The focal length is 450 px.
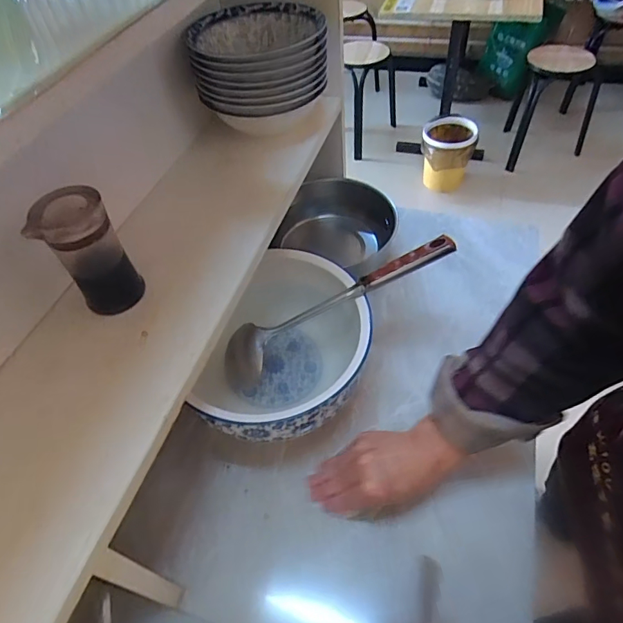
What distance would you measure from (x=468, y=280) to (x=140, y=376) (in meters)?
0.529

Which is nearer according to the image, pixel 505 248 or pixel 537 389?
pixel 537 389

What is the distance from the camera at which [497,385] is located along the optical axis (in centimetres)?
44.2

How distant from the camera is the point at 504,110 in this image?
8.252 ft

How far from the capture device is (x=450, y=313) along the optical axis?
687 millimetres

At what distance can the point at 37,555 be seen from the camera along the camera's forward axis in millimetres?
324

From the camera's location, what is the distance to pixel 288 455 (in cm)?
58.2

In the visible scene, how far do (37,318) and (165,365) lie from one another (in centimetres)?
15.8

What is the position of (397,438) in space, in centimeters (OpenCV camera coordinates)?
(9.3, 13.7, 49.1)

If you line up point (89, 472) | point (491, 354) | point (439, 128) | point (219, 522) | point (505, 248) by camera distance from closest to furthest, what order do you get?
point (89, 472), point (491, 354), point (219, 522), point (505, 248), point (439, 128)

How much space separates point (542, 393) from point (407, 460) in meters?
0.148

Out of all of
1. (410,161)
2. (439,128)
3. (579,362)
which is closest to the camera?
(579,362)

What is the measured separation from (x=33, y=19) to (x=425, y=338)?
55.2 centimetres

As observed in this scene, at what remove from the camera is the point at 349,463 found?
50.0cm

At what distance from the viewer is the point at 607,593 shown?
592 mm

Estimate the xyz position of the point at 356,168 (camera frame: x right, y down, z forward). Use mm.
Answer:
(248, -794, 2523)

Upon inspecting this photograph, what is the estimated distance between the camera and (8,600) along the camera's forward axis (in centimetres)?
31.0

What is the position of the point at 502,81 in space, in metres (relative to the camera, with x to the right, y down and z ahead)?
(1.033, -1.246, 2.464)

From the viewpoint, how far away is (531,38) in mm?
2322

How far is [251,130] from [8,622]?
1.937 ft

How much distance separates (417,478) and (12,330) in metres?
0.438

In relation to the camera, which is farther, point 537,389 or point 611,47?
point 611,47

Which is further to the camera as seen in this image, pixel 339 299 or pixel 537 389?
pixel 339 299
